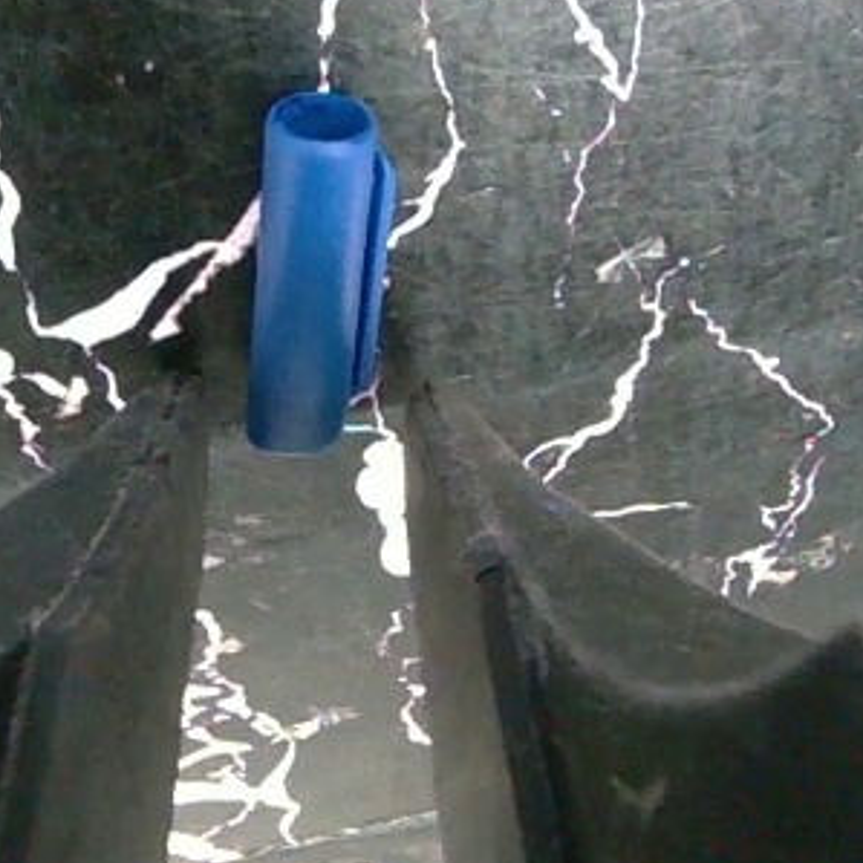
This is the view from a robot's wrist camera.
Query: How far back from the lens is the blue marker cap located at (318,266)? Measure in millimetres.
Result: Roughly 127 mm from the viewpoint.
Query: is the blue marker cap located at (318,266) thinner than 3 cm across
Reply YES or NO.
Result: YES
